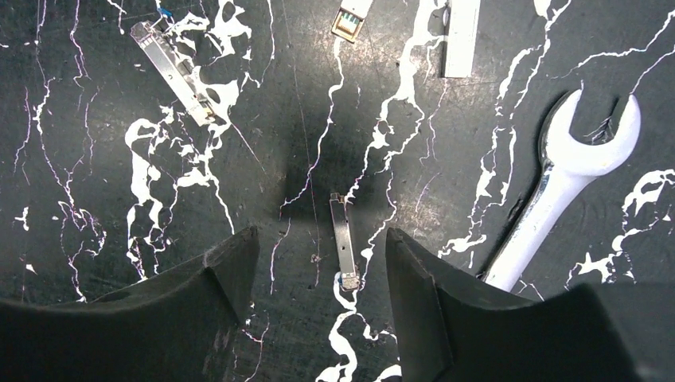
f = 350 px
Operator: Need depth of pixel (235, 238) from the camera.
A. 129 mm
B. 276 mm
C. 1261 mm
D. 590 mm
Robot: A
Operator: Determine whether pixel (564, 241) or pixel (163, 277) is closer to the camera.
A. pixel (564, 241)
B. pixel (163, 277)
Robot: B
Operator: Next, the distance between pixel (175, 17) and pixel (564, 241).
A. 118 mm
B. 251 mm
Robot: B
Operator: Need depth of pixel (175, 17) from the camera.
A. 355 mm
B. 176 mm
Robot: B
